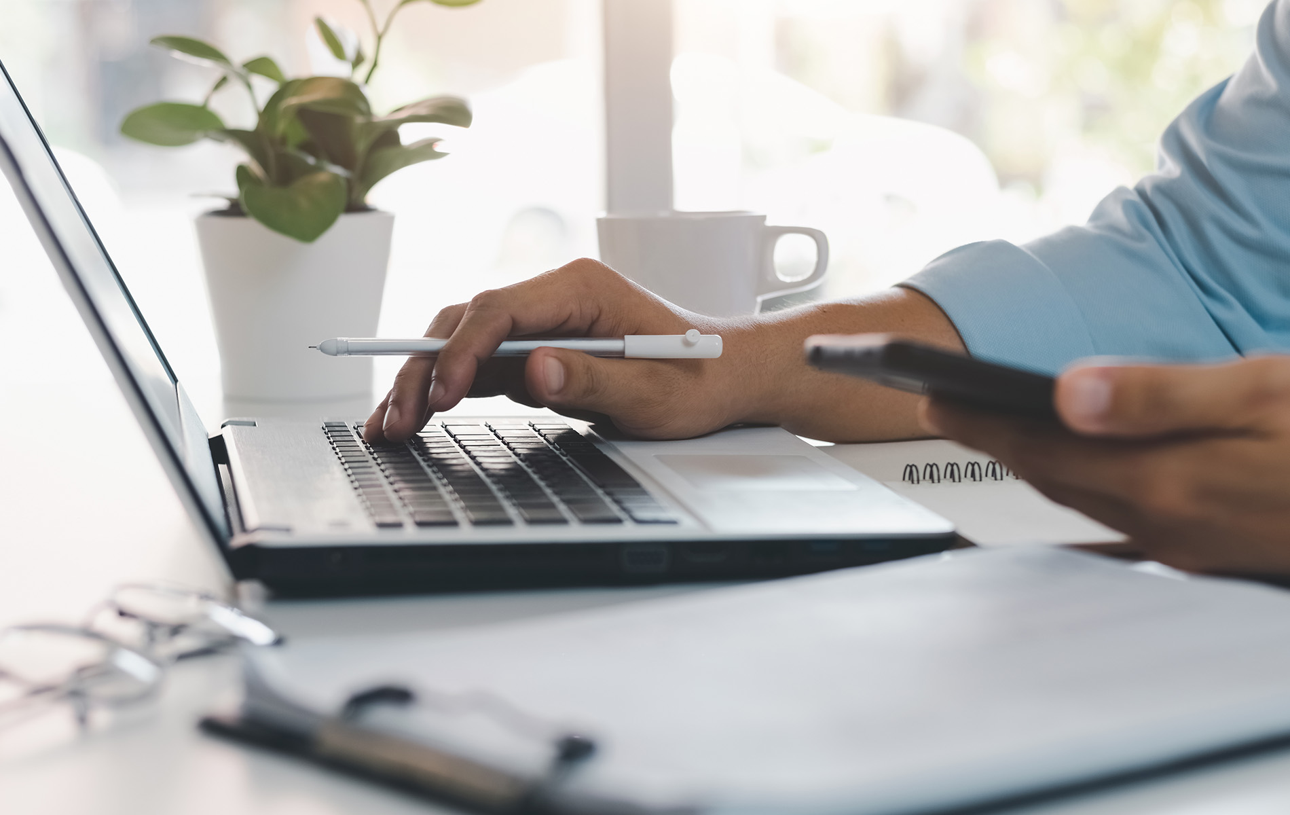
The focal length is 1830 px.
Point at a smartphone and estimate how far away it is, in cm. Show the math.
Position in the image: (933, 373)
Edges: (806, 342), (1052, 399)
Size in the image = sqrt((1052 - 806)**2 + (399 - 342)**2) = 253 px
True size ~ 6.8 cm
Distance = focal length * true size / size in the image = 1830 * 6.8 / 253 = 49.2 cm
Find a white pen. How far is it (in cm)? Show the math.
Position in the image: (523, 348)
Edges: (318, 344), (720, 344)
Size in the image = 720 - 318 = 402 px
True size ~ 15.7 cm
Distance = focal length * true size / size in the image = 1830 * 15.7 / 402 = 71.5 cm
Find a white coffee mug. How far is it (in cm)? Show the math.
Position in the image: (705, 258)
Edges: (601, 245), (823, 274)
Size in the image = sqrt((823 - 601)**2 + (274 - 245)**2) = 224 px
True size ~ 11.2 cm
Distance = focal length * true size / size in the image = 1830 * 11.2 / 224 = 91.5 cm
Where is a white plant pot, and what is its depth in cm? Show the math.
Position in the image: (293, 305)
Edges: (259, 400), (345, 214)
Size in the image = sqrt((345 - 259)**2 + (400 - 214)**2) = 205 px
True size ~ 10.2 cm
Distance = focal length * true size / size in the image = 1830 * 10.2 / 205 = 91.1 cm
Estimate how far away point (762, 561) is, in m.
0.56
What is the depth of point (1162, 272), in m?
0.83
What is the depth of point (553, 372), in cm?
68.6
